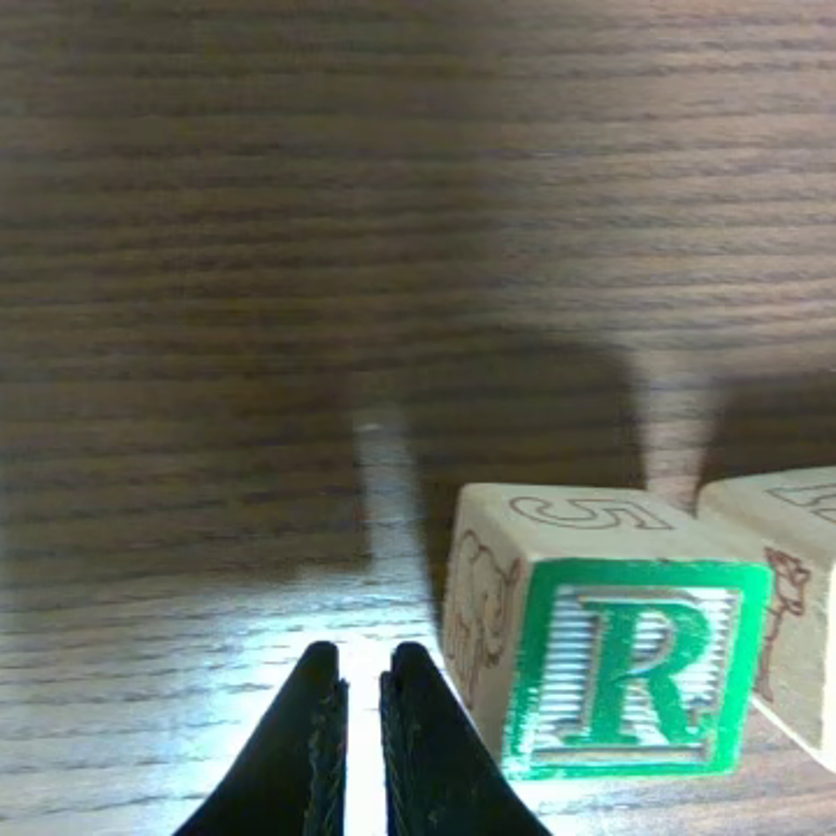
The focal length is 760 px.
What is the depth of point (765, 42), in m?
0.106
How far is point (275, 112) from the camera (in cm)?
9.9
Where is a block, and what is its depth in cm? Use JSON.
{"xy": [602, 618], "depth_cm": 8.5}
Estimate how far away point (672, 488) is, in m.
0.116
